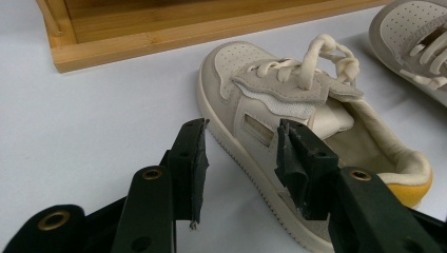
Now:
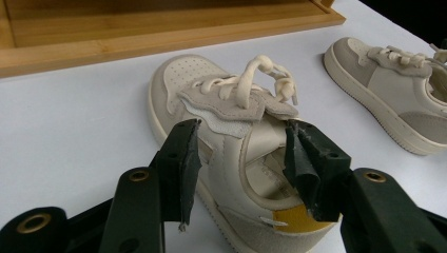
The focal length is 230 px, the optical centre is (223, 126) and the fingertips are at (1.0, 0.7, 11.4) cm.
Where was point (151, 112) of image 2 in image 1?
[203, 99]
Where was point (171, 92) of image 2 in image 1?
[224, 78]
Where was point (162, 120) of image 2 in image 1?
[216, 106]
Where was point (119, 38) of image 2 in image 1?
[166, 29]
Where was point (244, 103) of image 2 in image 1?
[306, 84]
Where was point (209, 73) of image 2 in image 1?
[259, 58]
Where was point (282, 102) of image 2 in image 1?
[344, 83]
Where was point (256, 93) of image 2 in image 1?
[317, 74]
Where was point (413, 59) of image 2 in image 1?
out of view
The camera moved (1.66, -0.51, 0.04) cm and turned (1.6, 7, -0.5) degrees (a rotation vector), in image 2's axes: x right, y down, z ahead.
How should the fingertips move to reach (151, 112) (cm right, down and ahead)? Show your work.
In image 1: (203, 99)
Lens distortion: small
Corrected for the turn = (203, 99) rotated by (-1.6, -7, 0.5) degrees = (175, 105)
Parallax in x = 175 - 151 = 24 px
Pixels from centre = 175 - 223 = -48 px
Depth = (focal length · move right - pixels from centre · move ahead) / parallax = (230 · 1.66 - (-48) · 0.04) / 24 = (381.8 - (-1.92)) / 24 = 383.72 / 24 = 16.0 cm
Right of the camera = (x - centre x) · depth / focal length = (151 - 223) · 16.0 / 230 = -5.0 cm
Down from the camera = (y - centre y) · depth / focal length = (112 - 126) · 16.0 / 230 = -1.0 cm
Offset = (right, down, depth) - fingertips = (-5.0, -1.0, 16.0) - (1.0, 0.7, 11.4) = (-6.0, -1.7, 4.6) cm
Would closing now pinch that exact spot? no
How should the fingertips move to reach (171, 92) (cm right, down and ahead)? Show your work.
In image 1: (224, 78)
Lens distortion: small
Corrected for the turn = (224, 78) rotated by (-1.6, -7, 0.5) degrees = (196, 84)
Parallax in x = 196 - 171 = 25 px
Pixels from centre = 196 - 223 = -27 px
Depth = (focal length · move right - pixels from centre · move ahead) / parallax = (230 · 1.66 - (-27) · 0.04) / 25 = (381.8 - (-1.08)) / 25 = 382.88 / 25 = 15.3 cm
Right of the camera = (x - centre x) · depth / focal length = (171 - 223) · 15.3 / 230 = -3.5 cm
Down from the camera = (y - centre y) · depth / focal length = (92 - 126) · 15.3 / 230 = -2.3 cm
Offset = (right, down, depth) - fingertips = (-3.5, -2.3, 15.3) - (1.0, 0.7, 11.4) = (-4.5, -3.0, 3.9) cm
Would closing now pinch that exact spot? no
